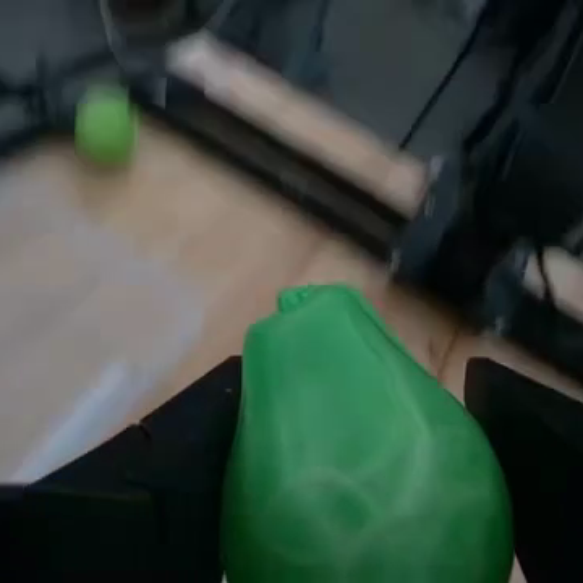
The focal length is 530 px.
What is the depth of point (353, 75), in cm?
240.2
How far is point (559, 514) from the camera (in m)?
0.07
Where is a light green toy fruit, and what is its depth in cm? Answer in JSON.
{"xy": [366, 499], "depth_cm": 6.9}
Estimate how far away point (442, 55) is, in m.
2.91
